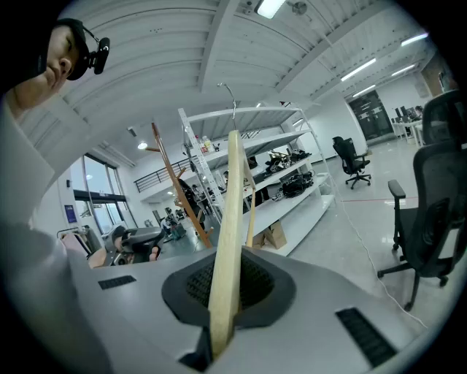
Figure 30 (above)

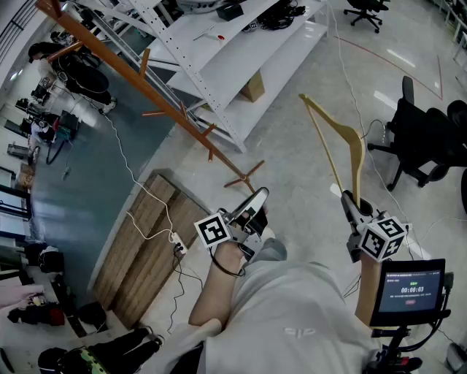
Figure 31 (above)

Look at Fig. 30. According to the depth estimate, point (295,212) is one hundred eighty-three centimetres from the camera.
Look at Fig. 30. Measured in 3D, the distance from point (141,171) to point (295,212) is six hundred seventy-six centimetres.
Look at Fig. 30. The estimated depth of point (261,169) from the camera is one hundred thirty-six centimetres.
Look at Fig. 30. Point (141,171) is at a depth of four hundred sixty-nine centimetres.
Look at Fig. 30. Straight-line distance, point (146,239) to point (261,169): one hundred thirty-four centimetres.
